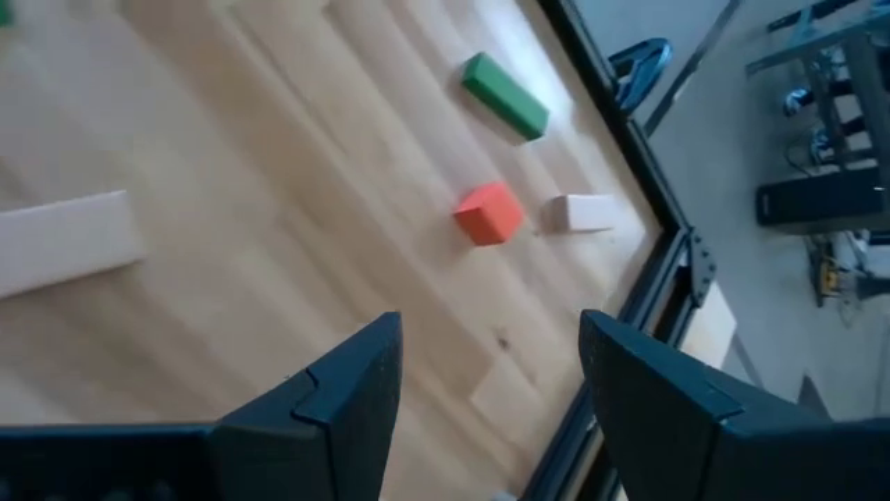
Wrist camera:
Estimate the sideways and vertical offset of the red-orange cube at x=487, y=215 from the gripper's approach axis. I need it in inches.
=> Shift 0.4 inches right and 1.1 inches down.
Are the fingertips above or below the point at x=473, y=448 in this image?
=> The fingertips appear above the point at x=473, y=448 in the image.
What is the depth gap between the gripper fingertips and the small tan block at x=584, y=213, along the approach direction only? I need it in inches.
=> Approx. 11.1 inches.
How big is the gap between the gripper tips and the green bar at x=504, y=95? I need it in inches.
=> Around 10.5 inches to the green bar at x=504, y=95.
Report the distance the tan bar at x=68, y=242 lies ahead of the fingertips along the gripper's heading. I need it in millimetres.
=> The tan bar at x=68, y=242 is 76 millimetres ahead.
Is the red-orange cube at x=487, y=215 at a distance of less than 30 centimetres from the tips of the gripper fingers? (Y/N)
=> Y
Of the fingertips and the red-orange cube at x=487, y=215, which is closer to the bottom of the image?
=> The fingertips are nearer the bottom of the image than the red-orange cube at x=487, y=215.
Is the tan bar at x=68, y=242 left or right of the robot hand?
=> Pretty sure it's left.
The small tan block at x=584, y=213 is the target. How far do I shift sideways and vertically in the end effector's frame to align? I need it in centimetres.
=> It's 10.2 centimetres right and 5.2 centimetres down.
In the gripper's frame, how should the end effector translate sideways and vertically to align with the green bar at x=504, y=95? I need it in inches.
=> You'd move 1.0 inches right and 1.8 inches up.
